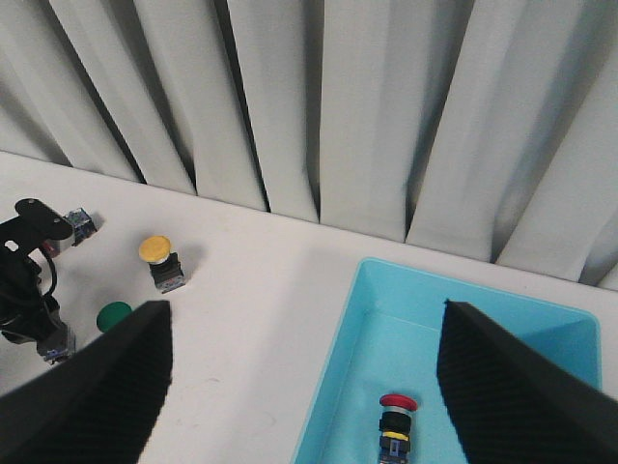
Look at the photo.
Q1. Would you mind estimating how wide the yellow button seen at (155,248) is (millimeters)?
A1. 38 mm

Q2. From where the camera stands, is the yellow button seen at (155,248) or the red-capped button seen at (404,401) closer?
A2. the red-capped button

